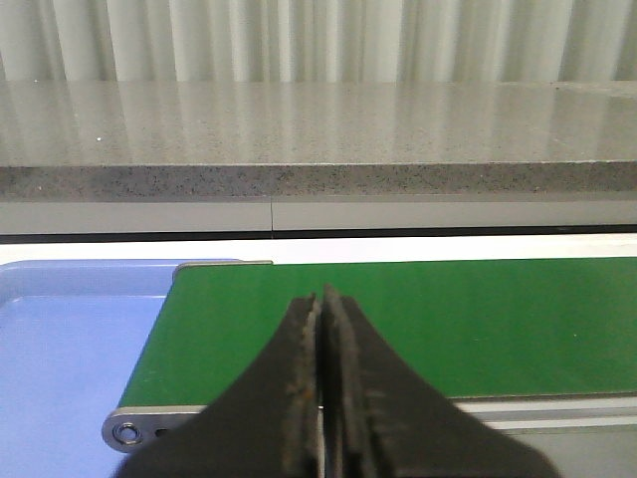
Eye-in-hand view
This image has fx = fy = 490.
Operator: Can you see whether the surface at (422,433) or the surface at (530,292) is farther from the camera? Use a full sentence.
Robot: Out of the surface at (422,433) and the surface at (530,292), the one further from the camera is the surface at (530,292).
Operator: How far off is the surface at (146,251) from whoever took this picture? Roughly is fine. Use a full sentence.
Robot: The surface at (146,251) lies at roughly 56 cm from the camera.
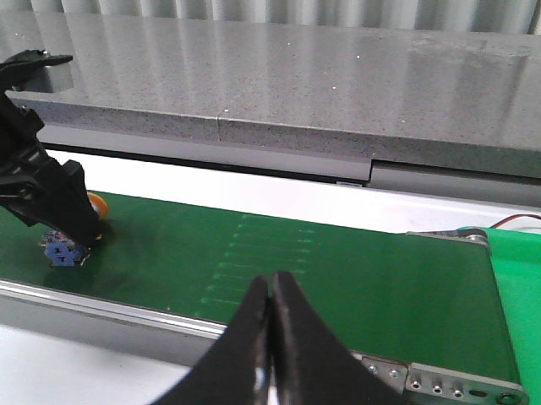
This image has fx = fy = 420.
Operator: Can you see whether the surface at (362,180) or the surface at (435,379) is farther from the camera? Use a full sentence.
Robot: Out of the surface at (362,180) and the surface at (435,379), the one further from the camera is the surface at (362,180).
Operator: How far off is the surface at (484,208) from whoever took this picture? Roughly is fine. Use a full sentence.
Robot: The surface at (484,208) lies at roughly 57 cm from the camera.
